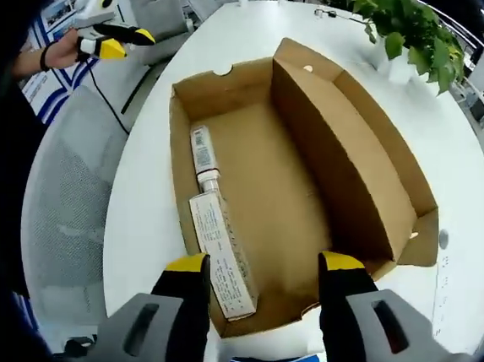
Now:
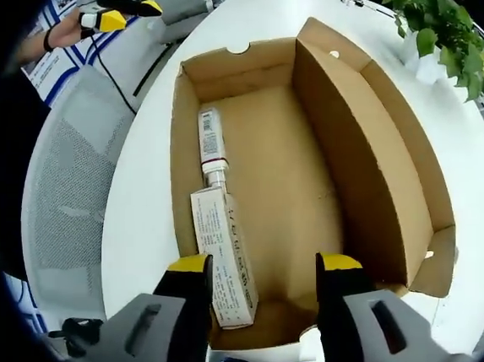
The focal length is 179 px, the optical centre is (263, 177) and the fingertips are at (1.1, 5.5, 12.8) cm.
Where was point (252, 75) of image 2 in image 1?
[236, 93]
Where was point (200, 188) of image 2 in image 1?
[197, 194]
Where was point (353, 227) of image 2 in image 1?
[337, 219]
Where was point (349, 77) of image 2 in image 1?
[322, 89]
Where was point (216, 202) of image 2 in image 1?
[212, 203]
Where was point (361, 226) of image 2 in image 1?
[345, 217]
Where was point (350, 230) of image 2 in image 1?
[335, 223]
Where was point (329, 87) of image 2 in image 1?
[305, 100]
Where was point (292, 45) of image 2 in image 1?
[270, 65]
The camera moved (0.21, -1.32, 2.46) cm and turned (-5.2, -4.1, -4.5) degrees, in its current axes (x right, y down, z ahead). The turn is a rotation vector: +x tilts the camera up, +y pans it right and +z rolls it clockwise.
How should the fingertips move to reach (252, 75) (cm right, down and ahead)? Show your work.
Match in image 1: (236, 93)
Lens distortion: too large to triangulate
Depth ≈ 21.9 cm
Right of the camera ≈ -1.5 cm
Down from the camera ≈ -14.2 cm
Offset = (right, down, depth) - fingertips = (-1.5, -14.2, 21.9) - (1.1, 5.5, 12.8) = (-2.6, -19.7, 9.1) cm
Between the fingers? no
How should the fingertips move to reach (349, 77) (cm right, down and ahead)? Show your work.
Match in image 1: (322, 89)
Lens distortion: too large to triangulate
Depth ≈ 18.6 cm
Right of the camera ≈ 11.2 cm
Down from the camera ≈ -13.1 cm
Offset = (right, down, depth) - fingertips = (11.2, -13.1, 18.6) - (1.1, 5.5, 12.8) = (10.1, -18.6, 5.8) cm
Between the fingers? no
